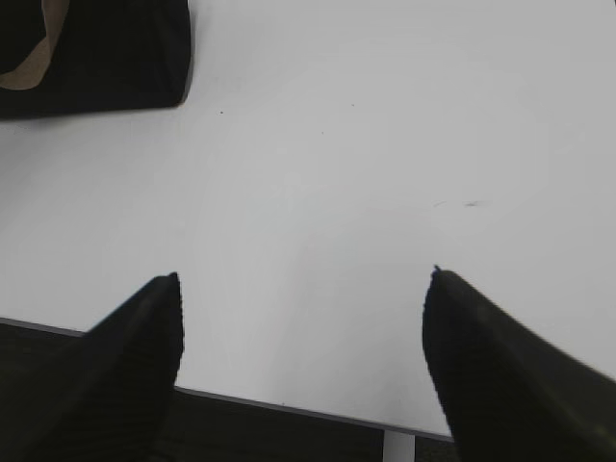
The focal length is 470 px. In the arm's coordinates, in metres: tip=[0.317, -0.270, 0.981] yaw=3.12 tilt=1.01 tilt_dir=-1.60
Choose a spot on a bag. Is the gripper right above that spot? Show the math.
Bag: at (78, 55)
Going straight down, the gripper lands at: (297, 439)
Gap right in the picture ≈ -0.180 m
Gap up in the picture ≈ 0.284 m
Picture right, in the arm's axes = (cos(yaw), sin(yaw)) = (cos(3.12), sin(3.12)) = (-1.000, 0.022)
Picture up, in the arm's axes = (-sin(yaw), cos(yaw)) = (-0.022, -1.000)
Move = gap right × picture right + gap up × picture up = -0.180 × (-1.000, 0.022) + 0.284 × (-0.022, -1.000) = (0.174, -0.288) m
New position = tip + move = (0.317, -0.270) + (0.174, -0.288) = (0.491, -0.558) m
Length of the move = √(0.174² + (-0.288)²) = 0.336 m
Lined up (within 0.02 m)? 0.336 ≥ 0.02, so no
